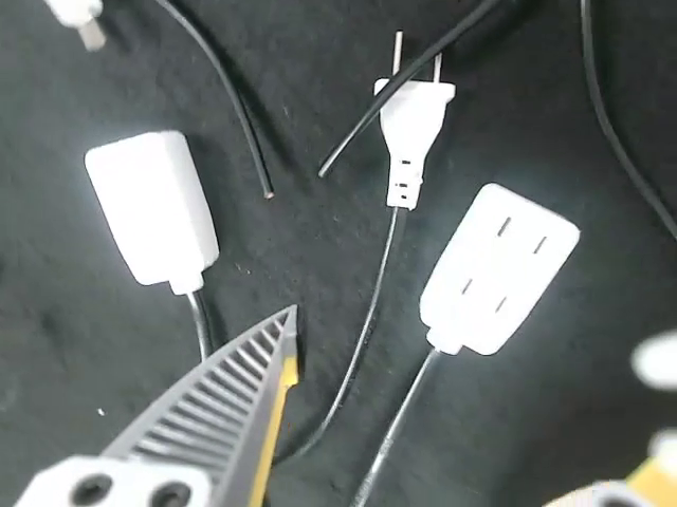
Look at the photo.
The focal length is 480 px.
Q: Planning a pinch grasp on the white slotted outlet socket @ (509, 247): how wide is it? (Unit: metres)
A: around 0.032 metres
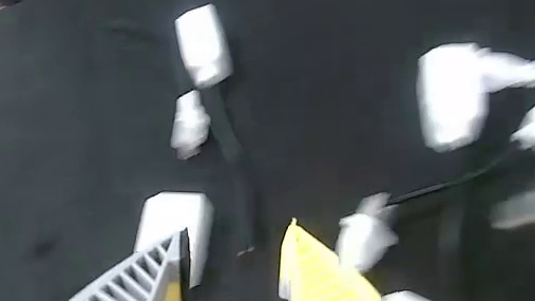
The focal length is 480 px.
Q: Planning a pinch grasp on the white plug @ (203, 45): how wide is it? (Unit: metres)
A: around 0.036 metres
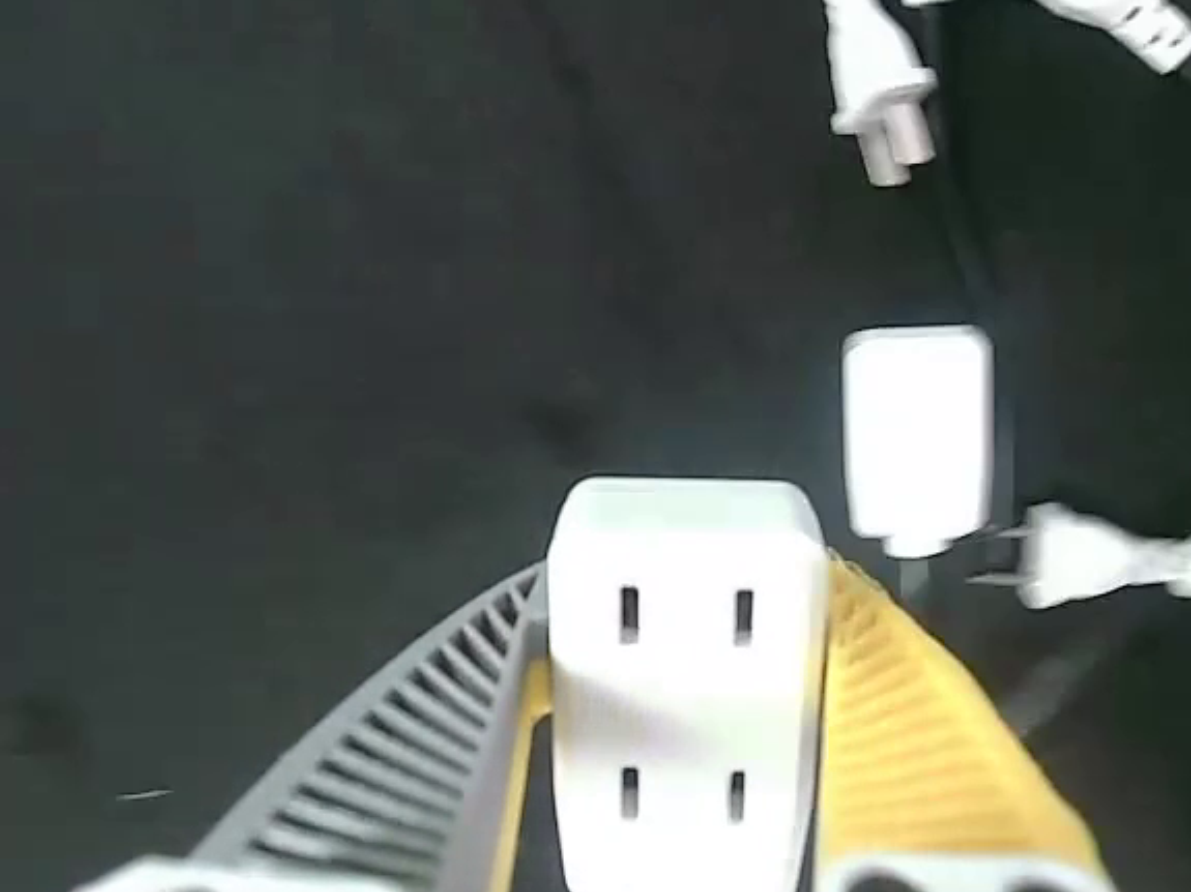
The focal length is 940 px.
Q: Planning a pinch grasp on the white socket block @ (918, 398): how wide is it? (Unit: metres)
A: around 0.033 metres
